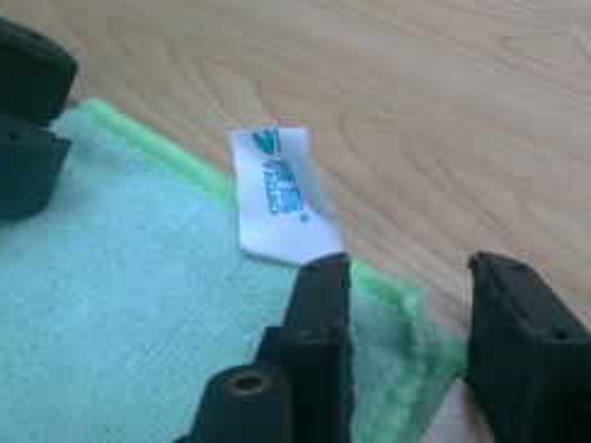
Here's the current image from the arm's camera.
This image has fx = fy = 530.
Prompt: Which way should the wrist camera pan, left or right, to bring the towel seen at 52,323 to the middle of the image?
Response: left

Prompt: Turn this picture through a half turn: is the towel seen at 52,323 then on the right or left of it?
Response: right

